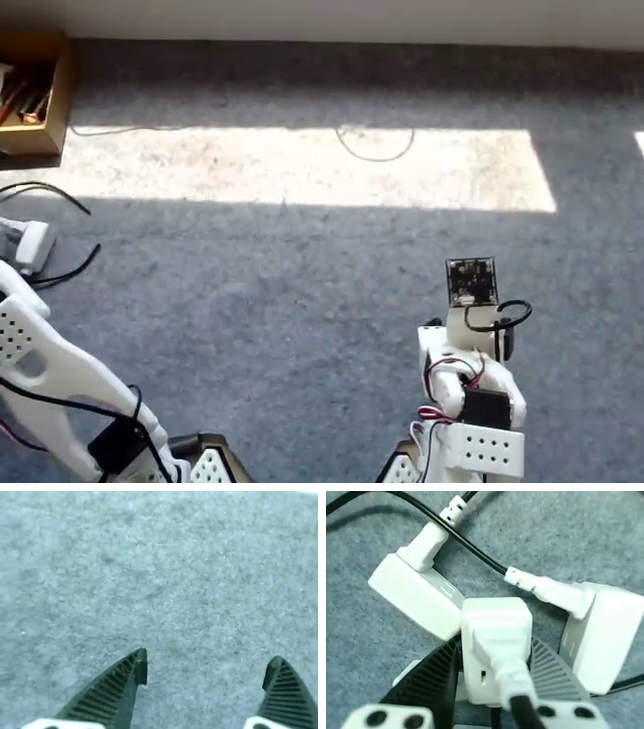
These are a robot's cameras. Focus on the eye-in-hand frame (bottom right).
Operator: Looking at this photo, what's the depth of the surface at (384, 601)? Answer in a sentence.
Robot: In camera coordinates, the surface at (384, 601) has a depth of 141 millimeters.
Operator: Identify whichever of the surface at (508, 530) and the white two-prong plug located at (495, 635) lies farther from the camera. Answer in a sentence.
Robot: Comparing the surface at (508, 530) with the white two-prong plug located at (495, 635), the object at greater depth is the surface at (508, 530).
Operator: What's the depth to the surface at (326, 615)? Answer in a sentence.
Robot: Seen from the camera, the surface at (326, 615) lies at a depth of 151 millimeters.
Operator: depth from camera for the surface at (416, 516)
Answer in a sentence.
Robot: The distance between the camera and the surface at (416, 516) comes out to 123 millimeters.
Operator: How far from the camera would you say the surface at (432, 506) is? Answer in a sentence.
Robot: Along the camera's viewing axis, the surface at (432, 506) is 120 millimeters out.
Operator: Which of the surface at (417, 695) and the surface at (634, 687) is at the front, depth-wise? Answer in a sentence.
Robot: The surface at (417, 695) and the surface at (634, 687) differ in depth, and the closer of them is the surface at (417, 695).
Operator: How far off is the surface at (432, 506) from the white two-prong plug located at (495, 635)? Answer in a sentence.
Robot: Measured point to point, the white two-prong plug located at (495, 635) and the surface at (432, 506) are 78 millimeters apart.
